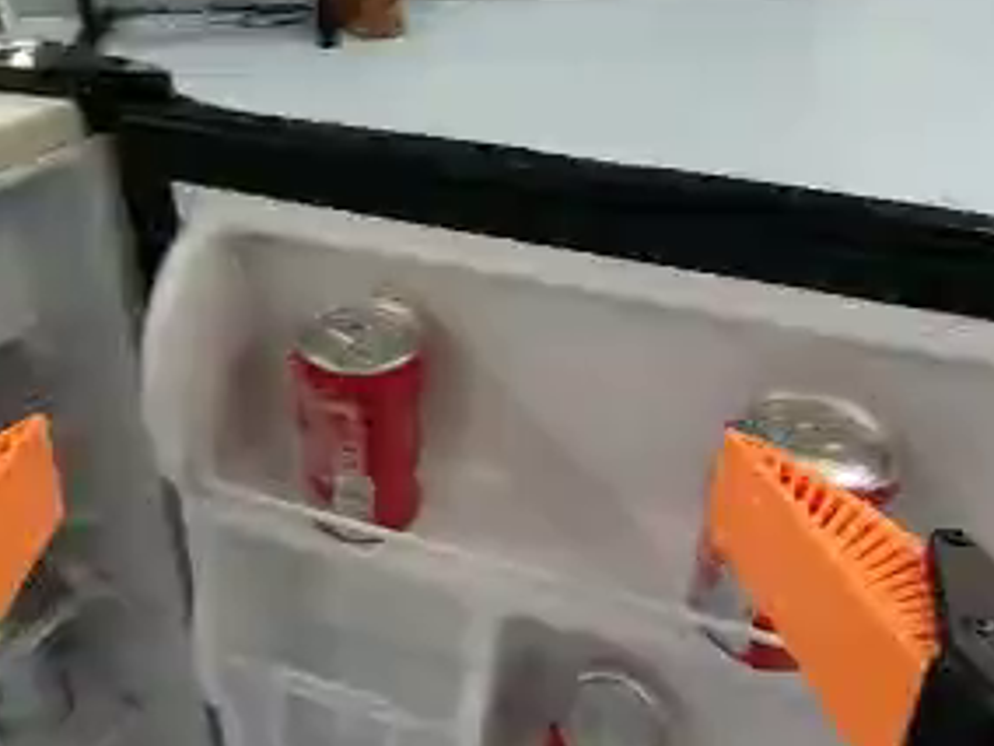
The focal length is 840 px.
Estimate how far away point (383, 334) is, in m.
0.364
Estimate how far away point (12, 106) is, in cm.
37.5
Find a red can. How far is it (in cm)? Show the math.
Position in the image: (362, 415)
Endpoints: (355, 306), (355, 516)
Apparent size = 516 - 306 = 210 px
Physical size ≈ 9.7 cm
Depth = focal length · physical size / apparent size = 840 · 9.7 / 210 = 38.8 cm
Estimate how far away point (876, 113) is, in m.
2.611
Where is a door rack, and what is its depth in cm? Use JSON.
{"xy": [292, 593], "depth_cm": 44.4}
